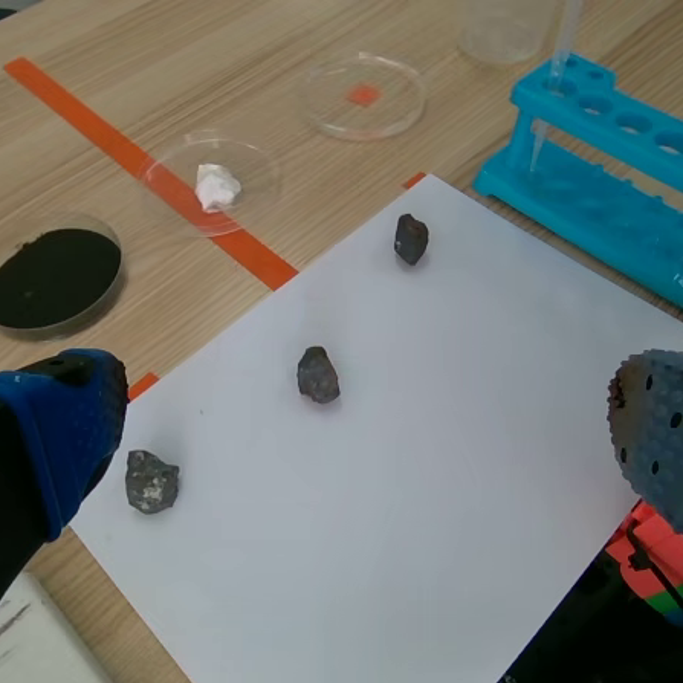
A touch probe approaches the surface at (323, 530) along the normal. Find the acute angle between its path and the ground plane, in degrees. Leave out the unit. 90
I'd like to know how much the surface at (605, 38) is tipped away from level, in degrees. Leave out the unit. 0
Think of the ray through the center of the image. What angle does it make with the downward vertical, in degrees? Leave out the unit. 35
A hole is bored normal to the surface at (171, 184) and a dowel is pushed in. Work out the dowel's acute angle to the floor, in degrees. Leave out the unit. 90
